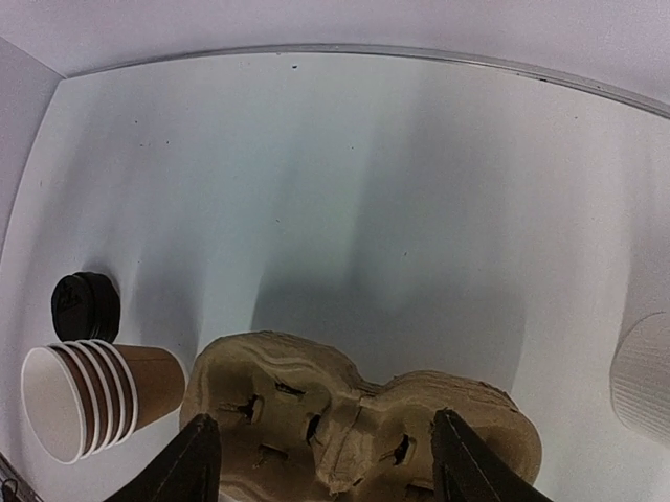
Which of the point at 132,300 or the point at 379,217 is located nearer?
the point at 379,217

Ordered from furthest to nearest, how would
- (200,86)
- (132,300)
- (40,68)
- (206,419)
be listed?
(40,68) > (200,86) > (132,300) > (206,419)

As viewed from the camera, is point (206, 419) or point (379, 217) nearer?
point (206, 419)

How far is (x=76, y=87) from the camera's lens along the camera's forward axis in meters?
0.461

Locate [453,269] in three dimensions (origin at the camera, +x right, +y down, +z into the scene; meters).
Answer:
(0.100, 0.014, 0.273)

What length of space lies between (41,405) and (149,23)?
16.78 inches

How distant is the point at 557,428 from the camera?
227 millimetres

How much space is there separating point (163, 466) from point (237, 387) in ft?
0.565

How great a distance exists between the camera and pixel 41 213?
430 millimetres

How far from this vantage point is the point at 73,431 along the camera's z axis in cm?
18.0

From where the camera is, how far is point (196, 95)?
1.226ft

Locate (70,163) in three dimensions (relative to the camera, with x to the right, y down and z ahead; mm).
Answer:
(-377, -130, 426)

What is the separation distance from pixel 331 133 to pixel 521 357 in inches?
9.98

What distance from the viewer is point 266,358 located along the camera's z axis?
0.668 ft

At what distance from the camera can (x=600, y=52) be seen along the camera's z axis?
232 mm

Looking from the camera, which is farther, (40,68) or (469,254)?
(40,68)

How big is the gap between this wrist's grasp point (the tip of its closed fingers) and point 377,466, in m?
0.122

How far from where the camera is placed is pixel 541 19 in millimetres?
228

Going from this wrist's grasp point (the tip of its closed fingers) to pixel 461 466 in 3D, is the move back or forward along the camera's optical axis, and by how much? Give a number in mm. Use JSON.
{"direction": "back", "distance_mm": 23}

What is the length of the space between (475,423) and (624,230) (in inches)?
8.65

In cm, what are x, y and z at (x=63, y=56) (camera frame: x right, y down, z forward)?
(-43.9, -32.4, 42.5)

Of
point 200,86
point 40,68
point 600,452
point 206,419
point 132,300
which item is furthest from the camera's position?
point 40,68

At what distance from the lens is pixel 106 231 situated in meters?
0.377

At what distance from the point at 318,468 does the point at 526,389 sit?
176mm

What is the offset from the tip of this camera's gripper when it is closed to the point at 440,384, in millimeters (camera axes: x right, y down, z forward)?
(62, 20, 87)

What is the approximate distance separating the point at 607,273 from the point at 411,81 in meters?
0.246

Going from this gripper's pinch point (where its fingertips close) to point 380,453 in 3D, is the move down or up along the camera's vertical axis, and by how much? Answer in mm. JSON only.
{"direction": "down", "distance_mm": 64}
